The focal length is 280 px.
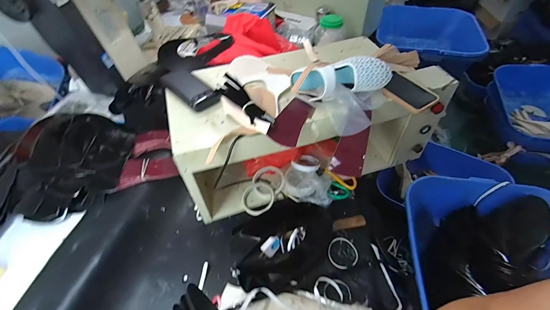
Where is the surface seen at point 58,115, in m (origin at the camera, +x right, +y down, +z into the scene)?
(-0.714, -0.130, 0.911)

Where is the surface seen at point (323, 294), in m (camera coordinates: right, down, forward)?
(0.104, 0.296, 0.590)

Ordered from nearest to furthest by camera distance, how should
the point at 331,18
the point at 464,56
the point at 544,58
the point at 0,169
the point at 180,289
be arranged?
1. the point at 180,289
2. the point at 0,169
3. the point at 331,18
4. the point at 464,56
5. the point at 544,58

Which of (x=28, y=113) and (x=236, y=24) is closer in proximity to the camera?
(x=236, y=24)

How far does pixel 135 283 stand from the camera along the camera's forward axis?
639mm

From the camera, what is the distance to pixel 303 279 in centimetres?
63.5

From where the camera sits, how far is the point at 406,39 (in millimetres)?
1727

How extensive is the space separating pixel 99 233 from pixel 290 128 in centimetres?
52.7

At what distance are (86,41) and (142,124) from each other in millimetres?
319

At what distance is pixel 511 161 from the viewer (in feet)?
4.968

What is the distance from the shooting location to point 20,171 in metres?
0.714

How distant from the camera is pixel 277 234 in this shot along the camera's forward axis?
27.58 inches

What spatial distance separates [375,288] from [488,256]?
394 millimetres

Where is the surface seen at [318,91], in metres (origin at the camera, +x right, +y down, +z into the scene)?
(0.100, -0.146, 0.639)

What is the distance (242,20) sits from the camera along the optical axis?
967 mm

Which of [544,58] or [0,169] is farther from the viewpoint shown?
[544,58]

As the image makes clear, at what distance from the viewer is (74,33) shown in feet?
2.747

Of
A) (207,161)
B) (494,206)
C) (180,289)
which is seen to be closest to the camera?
(207,161)

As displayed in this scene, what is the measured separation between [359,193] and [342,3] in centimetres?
89.6

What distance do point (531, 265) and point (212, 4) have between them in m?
1.606

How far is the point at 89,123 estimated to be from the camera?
0.889 metres

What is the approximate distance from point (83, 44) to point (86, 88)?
20.5cm
